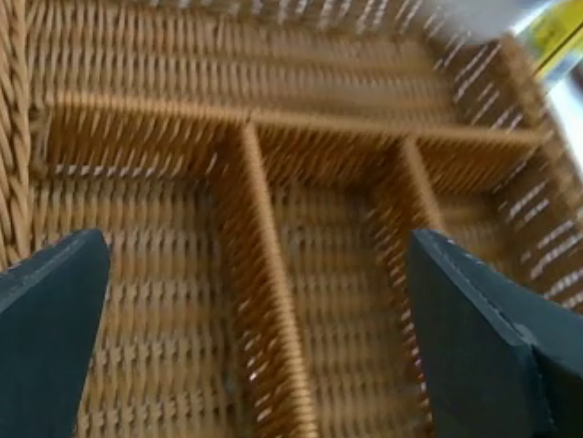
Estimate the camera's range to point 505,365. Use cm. Approx. 8.6 cm
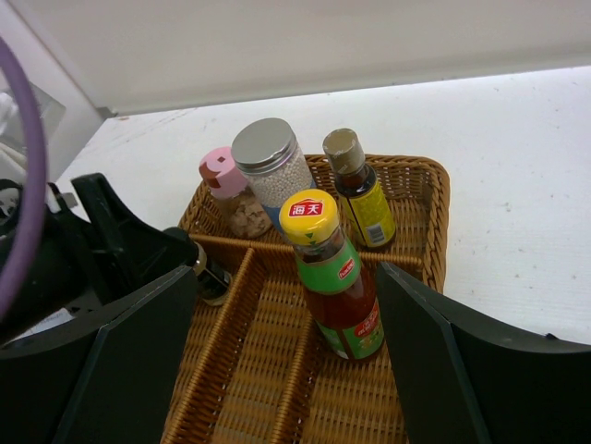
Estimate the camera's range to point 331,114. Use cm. Approx. 57.3 cm
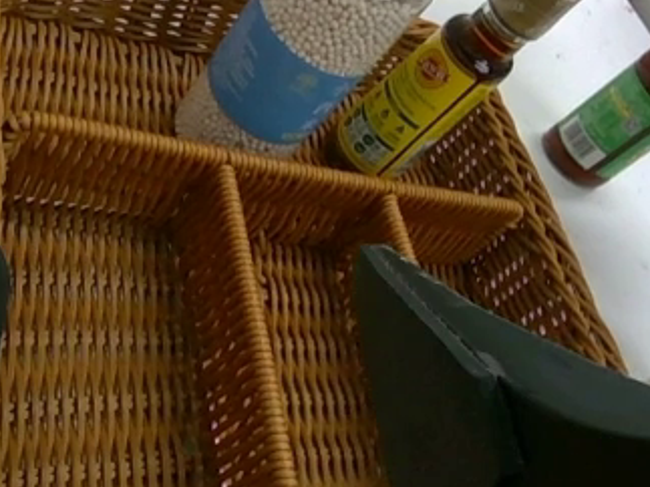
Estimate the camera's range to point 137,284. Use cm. Approx. 32.2 cm
